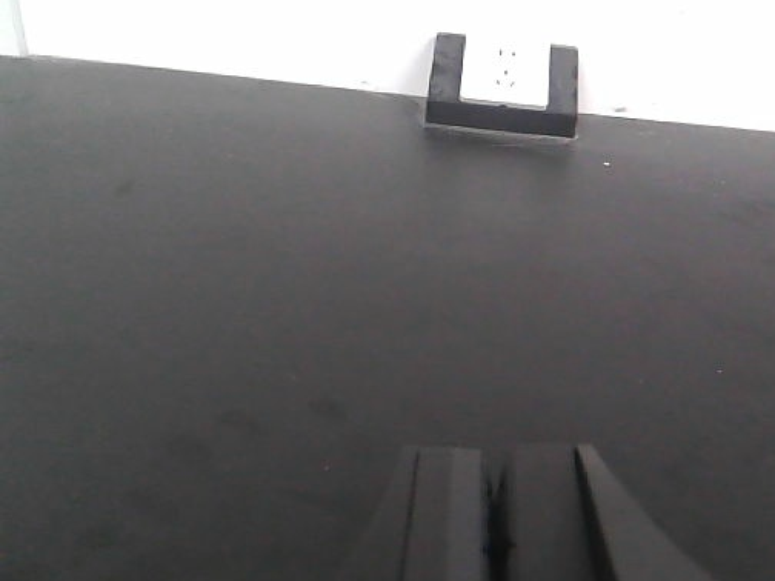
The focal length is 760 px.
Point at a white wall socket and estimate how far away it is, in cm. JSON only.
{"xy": [503, 71], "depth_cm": 74.7}
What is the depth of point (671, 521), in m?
0.322
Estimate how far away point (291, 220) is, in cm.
52.9
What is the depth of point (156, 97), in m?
0.712
